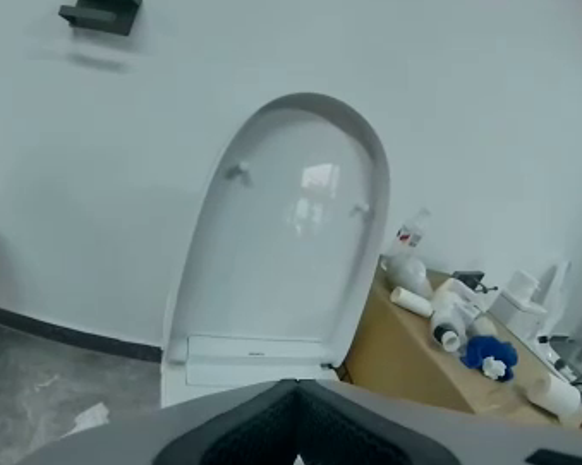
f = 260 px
1. Give me the range from the camera to the point at (172, 134).
58.5 centimetres
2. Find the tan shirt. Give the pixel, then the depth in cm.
no tan shirt in this image
3. Along the viewing direction, how far away is the raised white oval lid at (278, 230)?
46.8 centimetres
4. Find the distance between the point at (148, 139) and the camera.
57.6 centimetres
